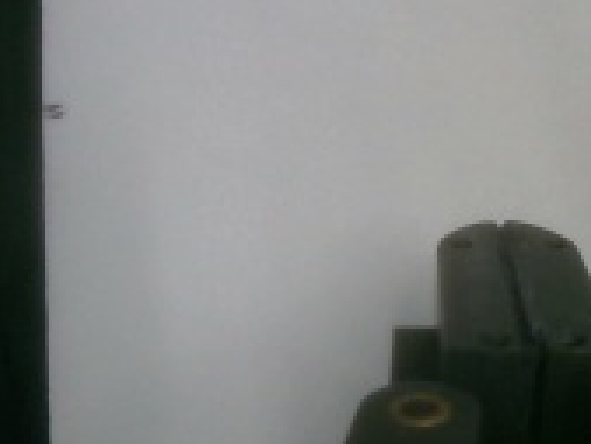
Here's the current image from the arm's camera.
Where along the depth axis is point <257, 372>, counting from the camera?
4.6 inches
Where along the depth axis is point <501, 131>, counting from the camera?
5.3 inches
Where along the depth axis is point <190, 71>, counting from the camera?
5.5 inches
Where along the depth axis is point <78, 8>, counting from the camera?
5.7 inches
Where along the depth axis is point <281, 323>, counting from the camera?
4.7 inches
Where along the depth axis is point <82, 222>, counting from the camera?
5.0 inches
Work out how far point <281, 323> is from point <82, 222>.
1.4 inches
